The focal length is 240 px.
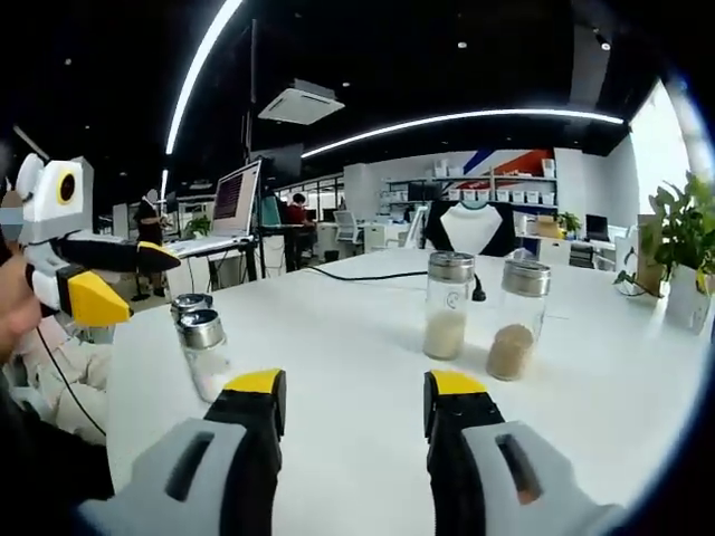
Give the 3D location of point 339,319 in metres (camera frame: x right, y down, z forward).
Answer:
(-0.025, 0.087, 0.382)

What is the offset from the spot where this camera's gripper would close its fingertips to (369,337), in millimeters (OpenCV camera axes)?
(10, 44, 193)

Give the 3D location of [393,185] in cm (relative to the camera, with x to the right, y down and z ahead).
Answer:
(100.3, -207.1, 568.6)

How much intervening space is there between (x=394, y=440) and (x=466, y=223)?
111.4cm

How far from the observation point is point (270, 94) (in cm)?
237.2

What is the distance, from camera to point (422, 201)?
3662 mm

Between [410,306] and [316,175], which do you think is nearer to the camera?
[410,306]

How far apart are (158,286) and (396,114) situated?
194.10 inches

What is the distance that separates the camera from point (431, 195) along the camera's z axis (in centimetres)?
360.3

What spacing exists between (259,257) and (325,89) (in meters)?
2.411

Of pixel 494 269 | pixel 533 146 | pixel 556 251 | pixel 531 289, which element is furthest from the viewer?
pixel 533 146

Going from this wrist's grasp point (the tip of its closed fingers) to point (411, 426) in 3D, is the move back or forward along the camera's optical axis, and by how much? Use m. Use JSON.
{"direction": "forward", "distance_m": 0.033}

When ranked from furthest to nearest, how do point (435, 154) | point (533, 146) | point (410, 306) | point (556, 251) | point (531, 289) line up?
point (435, 154) > point (533, 146) > point (556, 251) > point (410, 306) > point (531, 289)

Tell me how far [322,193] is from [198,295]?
609.7cm

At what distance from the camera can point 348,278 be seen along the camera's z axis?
60.7 centimetres

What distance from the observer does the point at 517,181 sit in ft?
12.237

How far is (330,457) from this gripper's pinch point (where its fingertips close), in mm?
91

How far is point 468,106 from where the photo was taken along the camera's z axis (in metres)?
2.914

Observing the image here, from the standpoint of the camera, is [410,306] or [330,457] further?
[410,306]

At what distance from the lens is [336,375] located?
23.7cm

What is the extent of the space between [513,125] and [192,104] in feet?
18.447

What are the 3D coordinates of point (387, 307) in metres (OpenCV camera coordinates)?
(0.061, 0.074, 0.428)

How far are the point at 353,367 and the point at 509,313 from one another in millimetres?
179

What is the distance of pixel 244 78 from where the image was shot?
17.49 inches

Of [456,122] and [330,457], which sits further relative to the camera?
[456,122]

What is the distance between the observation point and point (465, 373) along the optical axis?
220 mm

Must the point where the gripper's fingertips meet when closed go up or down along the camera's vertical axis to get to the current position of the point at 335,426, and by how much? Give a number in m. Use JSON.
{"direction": "down", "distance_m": 0.079}
